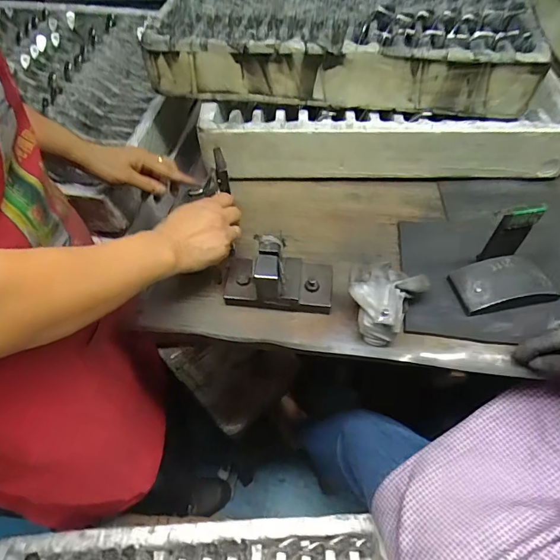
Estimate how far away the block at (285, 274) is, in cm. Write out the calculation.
Edge pixels: (226, 274), (332, 274)
Actual size ≈ 12.8 cm
Size in pixels = 332 − 226 = 106 px
Focal length ≈ 420 px
Depth = focal length × actual size ÷ size in pixels = 420 × 12.8 ÷ 106 = 50.7 cm
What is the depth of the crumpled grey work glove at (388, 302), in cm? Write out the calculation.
Edge pixels: (384, 263), (384, 347)
Actual size ≈ 9.8 cm
Size in pixels = 347 − 263 = 84 px
Depth = focal length × actual size ÷ size in pixels = 420 × 9.8 ÷ 84 = 49.0 cm
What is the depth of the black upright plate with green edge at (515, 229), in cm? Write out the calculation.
Edge pixels: (476, 261), (546, 206)
Actual size ≈ 10.3 cm
Size in pixels = √((546 − 476)² + (261 − 206)²) = 89 px
Depth = focal length × actual size ÷ size in pixels = 420 × 10.3 ÷ 89 = 48.6 cm
